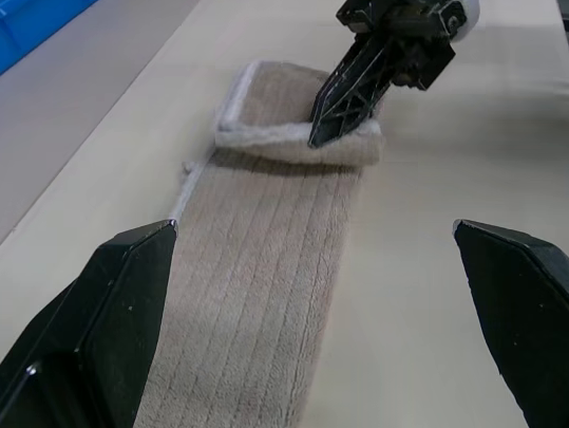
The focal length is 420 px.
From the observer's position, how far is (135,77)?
15.48 inches

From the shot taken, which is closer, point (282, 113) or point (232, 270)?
point (232, 270)

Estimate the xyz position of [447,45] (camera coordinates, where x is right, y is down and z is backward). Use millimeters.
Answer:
(93, -96, -237)

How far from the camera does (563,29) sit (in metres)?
0.369

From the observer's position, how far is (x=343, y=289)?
0.226 m

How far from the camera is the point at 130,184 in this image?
0.296m

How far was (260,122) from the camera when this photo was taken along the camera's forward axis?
0.294 m

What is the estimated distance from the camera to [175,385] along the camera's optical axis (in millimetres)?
201

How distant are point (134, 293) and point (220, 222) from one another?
0.614 feet

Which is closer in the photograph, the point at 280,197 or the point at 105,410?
the point at 105,410

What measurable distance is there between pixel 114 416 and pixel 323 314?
160mm

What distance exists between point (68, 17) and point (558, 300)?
56.9 centimetres

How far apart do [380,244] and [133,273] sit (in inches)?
7.34

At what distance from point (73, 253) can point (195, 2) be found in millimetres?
348

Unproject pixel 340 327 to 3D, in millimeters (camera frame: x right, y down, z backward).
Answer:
(28, 58, -213)

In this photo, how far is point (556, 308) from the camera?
0.067 m

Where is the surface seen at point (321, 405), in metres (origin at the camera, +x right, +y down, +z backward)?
(0.017, 0.088, -0.190)

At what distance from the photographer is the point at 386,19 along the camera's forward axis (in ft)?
0.748

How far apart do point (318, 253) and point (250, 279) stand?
4.1cm

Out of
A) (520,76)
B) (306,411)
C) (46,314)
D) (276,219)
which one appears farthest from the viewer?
(520,76)

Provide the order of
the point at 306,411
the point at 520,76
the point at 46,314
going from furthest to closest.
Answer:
the point at 520,76, the point at 306,411, the point at 46,314

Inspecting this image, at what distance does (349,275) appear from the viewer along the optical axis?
231 mm
